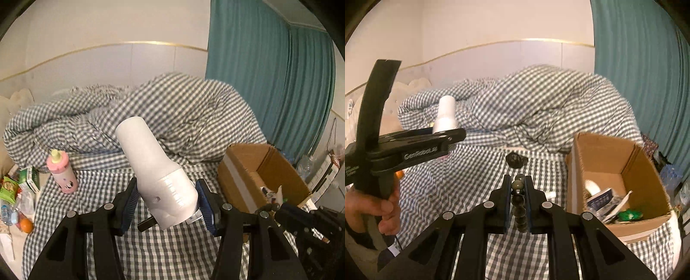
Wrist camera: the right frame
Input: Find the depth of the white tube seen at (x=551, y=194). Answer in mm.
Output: It's roughly 347 millimetres from the lens.
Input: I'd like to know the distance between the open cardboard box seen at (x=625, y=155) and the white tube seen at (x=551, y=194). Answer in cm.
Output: Looks like 27.8 centimetres.
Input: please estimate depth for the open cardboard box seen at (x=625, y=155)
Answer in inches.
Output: Around 12.8 inches.
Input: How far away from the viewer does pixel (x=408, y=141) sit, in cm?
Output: Roughly 8.2 centimetres from the viewpoint.
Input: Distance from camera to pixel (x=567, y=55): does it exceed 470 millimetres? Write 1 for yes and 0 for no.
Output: 1
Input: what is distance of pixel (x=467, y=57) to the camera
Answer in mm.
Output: Close to 1154 millimetres.
